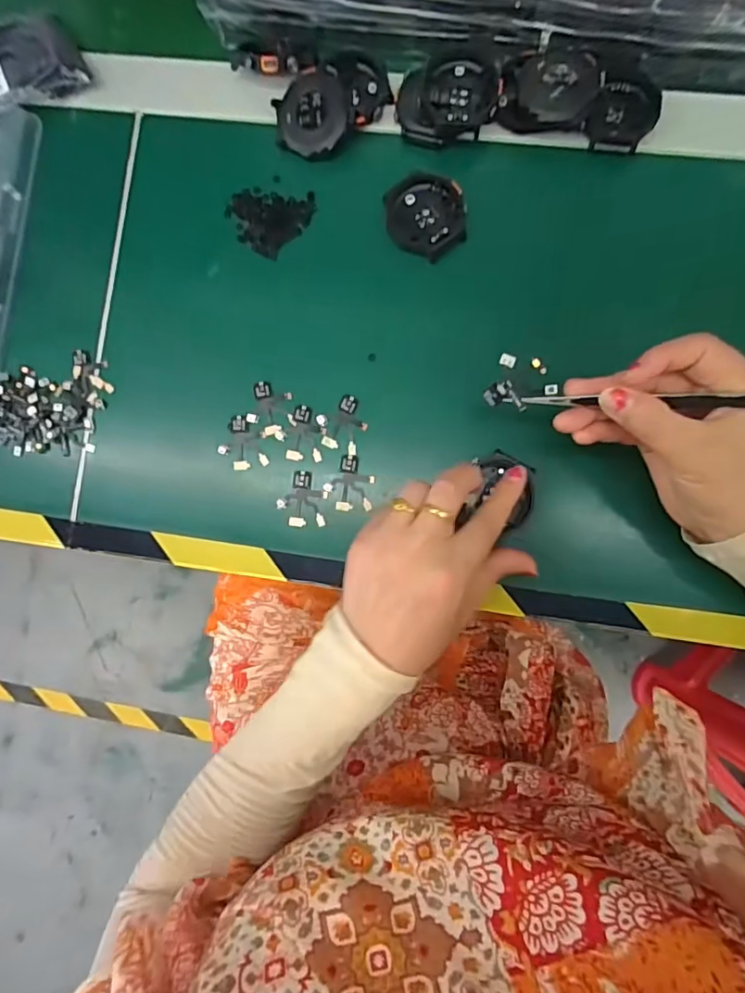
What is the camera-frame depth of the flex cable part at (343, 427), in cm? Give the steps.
Opposite edges: (348, 394), (348, 453)
True span across the view ≈ 3.8 cm
Span in the image = 453 - 394 = 59 px
Focal length ≈ 510 px
Depth = focal length * true span / span in the image = 510 * 3.8 / 59 = 32.8 cm
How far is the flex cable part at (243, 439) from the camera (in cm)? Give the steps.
Opposite edges: (242, 414), (242, 471)
True span across the view ≈ 3.7 cm
Span in the image = 471 - 414 = 57 px
Depth = focal length * true span / span in the image = 510 * 3.7 / 57 = 33.1 cm
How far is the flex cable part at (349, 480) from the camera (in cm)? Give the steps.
Opposite edges: (348, 454), (348, 512)
True span across the view ≈ 3.7 cm
Span in the image = 512 - 454 = 58 px
Depth = focal length * true span / span in the image = 510 * 3.7 / 58 = 32.5 cm
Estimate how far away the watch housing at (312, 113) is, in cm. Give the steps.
Opposite edges: (316, 67), (316, 160)
True span across the view ≈ 6.0 cm
Span in the image = 160 - 67 = 93 px
Depth = focal length * true span / span in the image = 510 * 6.0 / 93 = 32.9 cm
